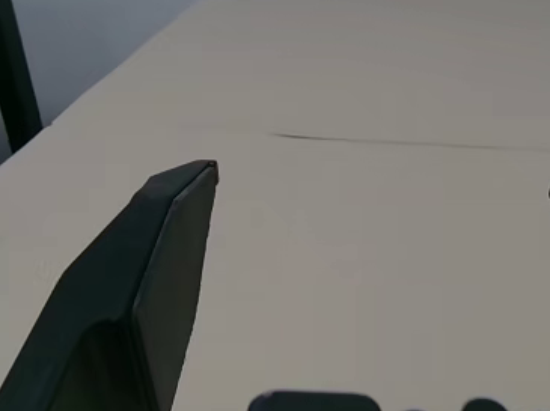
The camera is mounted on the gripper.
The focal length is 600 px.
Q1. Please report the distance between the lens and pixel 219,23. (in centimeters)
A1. around 72.2 cm

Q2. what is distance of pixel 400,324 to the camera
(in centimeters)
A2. around 27.1 cm

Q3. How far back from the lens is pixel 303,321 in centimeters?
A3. around 27.9 cm

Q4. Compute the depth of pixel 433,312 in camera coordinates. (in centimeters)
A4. around 27.5 cm

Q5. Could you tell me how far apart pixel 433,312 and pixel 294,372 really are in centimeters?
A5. around 7.1 cm

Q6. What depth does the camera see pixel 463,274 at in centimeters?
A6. around 29.5 cm

